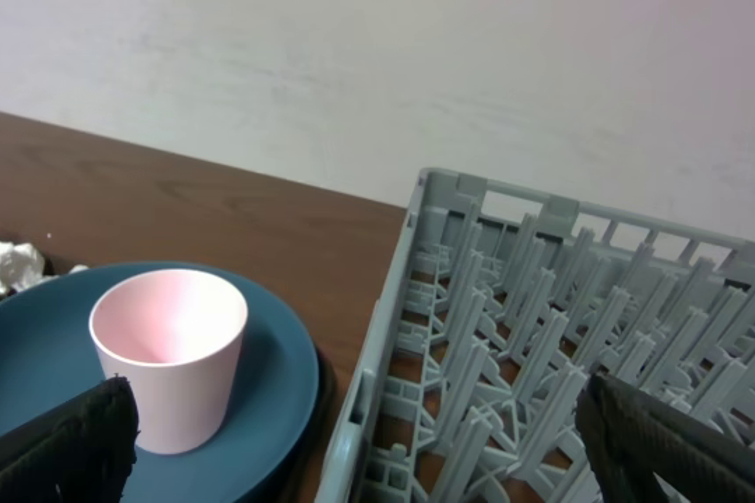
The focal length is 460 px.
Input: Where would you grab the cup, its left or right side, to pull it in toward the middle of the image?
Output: right
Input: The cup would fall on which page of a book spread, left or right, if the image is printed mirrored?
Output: right
